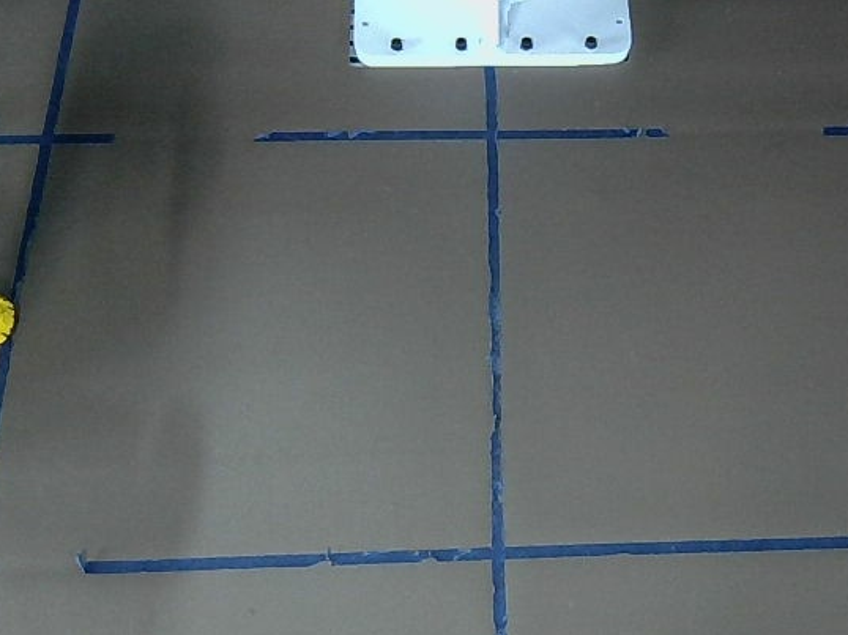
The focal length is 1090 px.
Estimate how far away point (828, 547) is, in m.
0.848
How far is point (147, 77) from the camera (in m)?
1.007
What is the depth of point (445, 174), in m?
0.975
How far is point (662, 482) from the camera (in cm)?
86.4
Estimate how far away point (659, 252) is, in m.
0.957
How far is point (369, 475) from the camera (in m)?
0.851
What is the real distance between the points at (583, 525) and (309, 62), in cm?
51.8
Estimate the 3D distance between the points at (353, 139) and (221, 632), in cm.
45.4
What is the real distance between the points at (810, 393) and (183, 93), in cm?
62.9
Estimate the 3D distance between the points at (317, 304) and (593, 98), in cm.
32.7
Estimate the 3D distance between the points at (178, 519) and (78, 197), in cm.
32.3
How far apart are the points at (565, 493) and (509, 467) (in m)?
0.049
